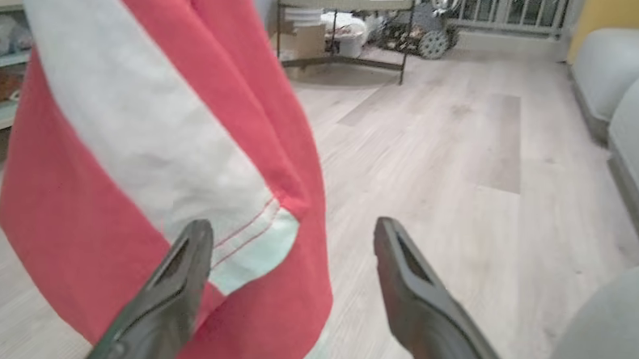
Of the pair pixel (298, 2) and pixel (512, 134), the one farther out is pixel (298, 2).
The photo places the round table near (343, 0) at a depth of 2.0 m.
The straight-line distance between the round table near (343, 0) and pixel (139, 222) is 2.1 m.
